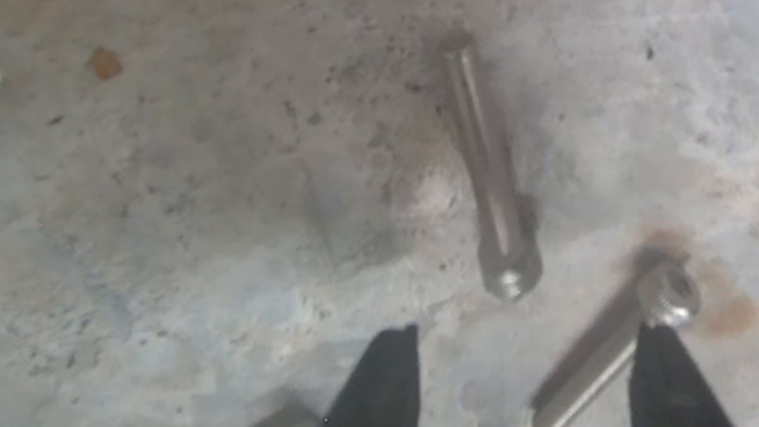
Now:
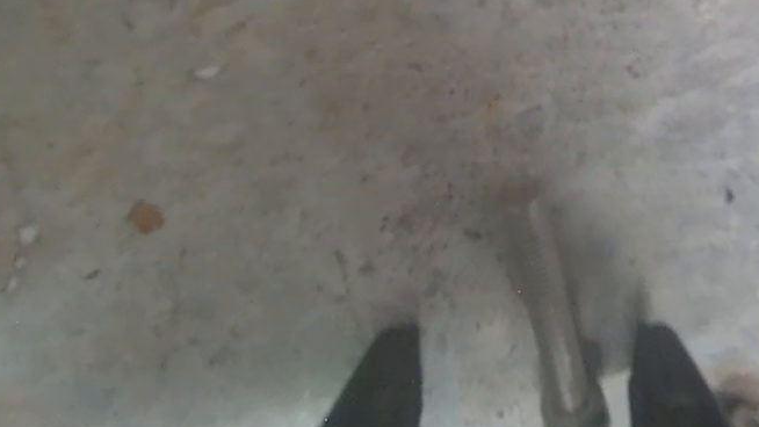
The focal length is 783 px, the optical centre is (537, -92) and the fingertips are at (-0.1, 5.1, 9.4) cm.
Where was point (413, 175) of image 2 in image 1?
[356, 27]
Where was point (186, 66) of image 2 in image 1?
out of view
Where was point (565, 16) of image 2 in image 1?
out of view
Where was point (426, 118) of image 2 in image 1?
out of view
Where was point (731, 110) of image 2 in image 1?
out of view
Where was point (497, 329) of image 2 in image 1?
[437, 181]
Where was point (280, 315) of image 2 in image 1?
[234, 163]
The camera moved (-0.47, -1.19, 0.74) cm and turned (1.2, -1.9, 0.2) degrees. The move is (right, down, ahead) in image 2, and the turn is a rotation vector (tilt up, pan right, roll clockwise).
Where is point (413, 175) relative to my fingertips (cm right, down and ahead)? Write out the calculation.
In image 1: (356, 27)
Lens distortion: small
With the camera's turn undone = (356, 27) rotated by (-1.2, 1.9, -0.2) degrees = (383, 44)
Shift in y = 44 - 175 = -131 px
Pixels from centre = 44 - (-92) = 136 px
Depth = (focal length × move down - pixels from centre × move ahead) / shift = (783 × (-1.19) - 136 × 0.74) / (-131) = (-931.77 - 100.64) / (-131) = -1032.41 / (-131) = 7.9 cm
Right of the camera ≈ -1.2 cm
Down from the camera ≈ 2.5 cm
Offset = (right, down, depth) - fingertips = (-1.2, 2.5, 7.9) - (-0.1, 5.1, 9.4) = (-1.1, -2.6, -1.5) cm
Between the fingers? no
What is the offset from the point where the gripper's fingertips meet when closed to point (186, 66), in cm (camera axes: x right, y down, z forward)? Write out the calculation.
In image 1: out of view, so can't triangulate
Depth by eye ≈ 7.6 cm
Right of the camera = (x - centre x) × depth / focal length = (186 - 537) × 7.6 / 783 = -3.4 cm
Down from the camera = (y - centre y) × depth / focal length = (66 - (-92)) × 7.6 / 783 = 1.5 cm
Offset = (right, down, depth) - fingertips = (-3.4, 1.5, 7.6) - (-0.1, 5.1, 9.4) = (-3.3, -3.6, -1.8) cm
Between the fingers? no
